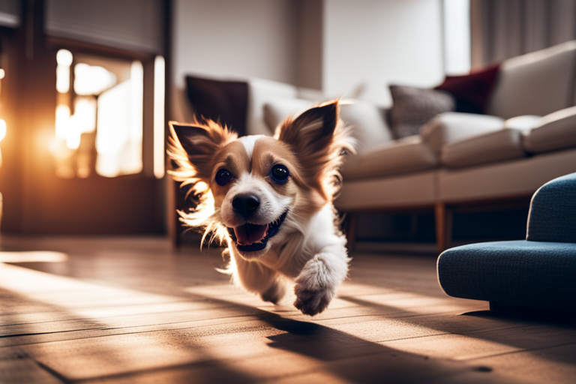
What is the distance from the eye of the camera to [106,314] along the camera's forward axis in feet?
3.68

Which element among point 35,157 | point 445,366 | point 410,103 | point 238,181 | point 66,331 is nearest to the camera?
point 445,366

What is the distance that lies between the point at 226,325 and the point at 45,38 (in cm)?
526

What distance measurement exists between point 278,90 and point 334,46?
243cm

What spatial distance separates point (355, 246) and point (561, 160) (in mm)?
1876

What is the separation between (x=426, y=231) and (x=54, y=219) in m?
4.18

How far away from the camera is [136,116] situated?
5949mm

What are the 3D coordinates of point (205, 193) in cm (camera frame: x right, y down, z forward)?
(-24, 1, 141)

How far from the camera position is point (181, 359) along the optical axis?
0.73 m

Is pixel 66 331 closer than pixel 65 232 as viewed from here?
Yes

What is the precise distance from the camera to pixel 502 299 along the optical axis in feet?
3.35

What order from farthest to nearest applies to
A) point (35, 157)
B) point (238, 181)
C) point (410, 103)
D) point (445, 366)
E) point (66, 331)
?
point (35, 157) → point (410, 103) → point (238, 181) → point (66, 331) → point (445, 366)

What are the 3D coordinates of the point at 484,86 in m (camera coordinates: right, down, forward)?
(1.47, -0.79, 3.57)

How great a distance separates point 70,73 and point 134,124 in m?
0.90

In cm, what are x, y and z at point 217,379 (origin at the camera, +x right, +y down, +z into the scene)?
(-9, 25, 63)

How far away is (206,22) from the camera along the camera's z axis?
19.4 feet

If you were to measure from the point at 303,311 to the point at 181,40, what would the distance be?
211 inches

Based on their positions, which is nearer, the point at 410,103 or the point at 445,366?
the point at 445,366

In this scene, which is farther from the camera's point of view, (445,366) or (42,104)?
(42,104)

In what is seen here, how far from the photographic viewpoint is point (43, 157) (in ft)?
17.6

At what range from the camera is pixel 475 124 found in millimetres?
2795

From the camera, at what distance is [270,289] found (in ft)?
4.28

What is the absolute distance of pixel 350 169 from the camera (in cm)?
326
